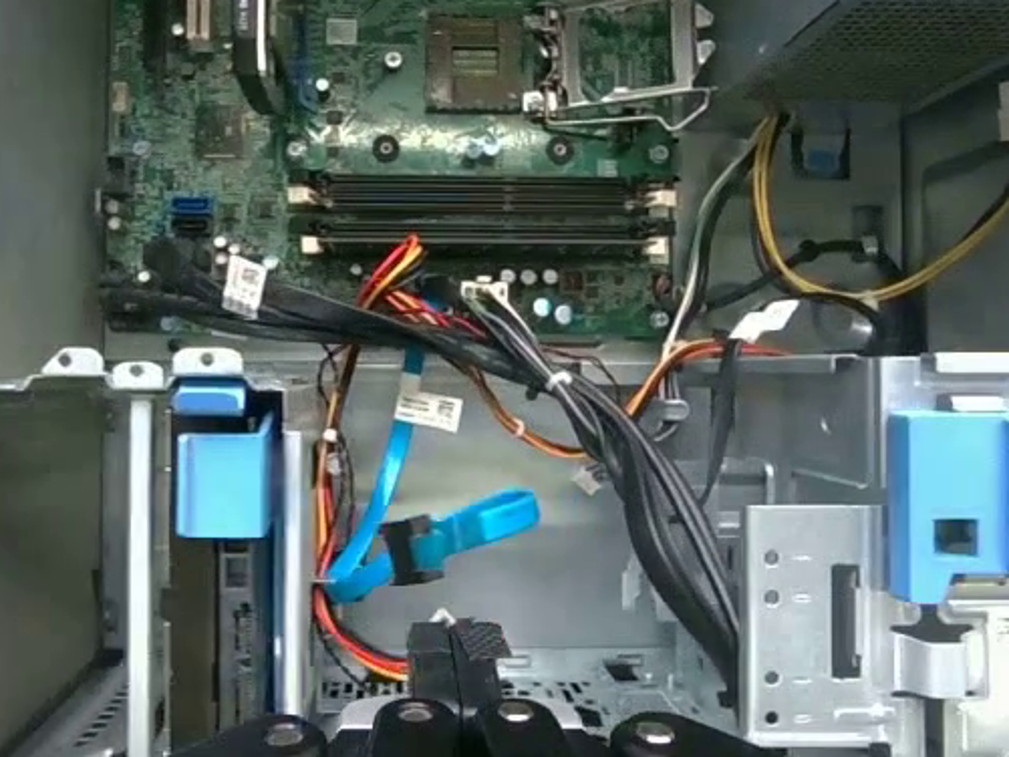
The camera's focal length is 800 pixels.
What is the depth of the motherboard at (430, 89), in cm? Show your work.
Actual span ≈ 24.3 cm
Endpoints: (111, 74), (687, 102)
Span in the image = sqrt((687 - 111)^2 + (102 - 74)^2) = 577 px
Depth = focal length * actual span / span in the image = 800 * 24.3 / 577 = 33.7 cm
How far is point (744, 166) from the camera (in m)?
0.335
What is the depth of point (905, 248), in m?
0.356
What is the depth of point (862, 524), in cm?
19.8
